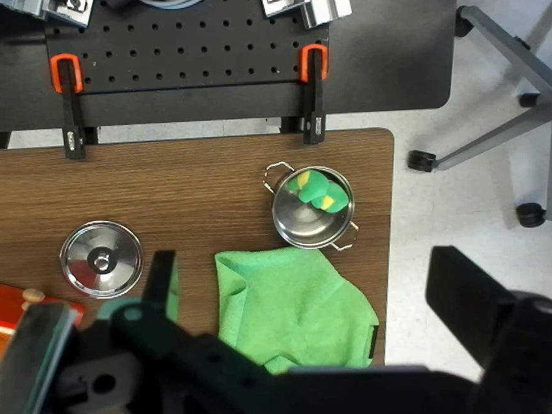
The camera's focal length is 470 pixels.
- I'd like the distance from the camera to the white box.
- This photo doesn't show any white box.
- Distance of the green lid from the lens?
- I can't tell, because I don't see any green lid.
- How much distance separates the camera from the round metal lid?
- Approximately 51.3 cm
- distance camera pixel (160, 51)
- Approximately 47.9 cm
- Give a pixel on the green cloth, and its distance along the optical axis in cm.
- (296, 303), 57.5 cm
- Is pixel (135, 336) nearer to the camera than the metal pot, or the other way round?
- Pixel (135, 336)
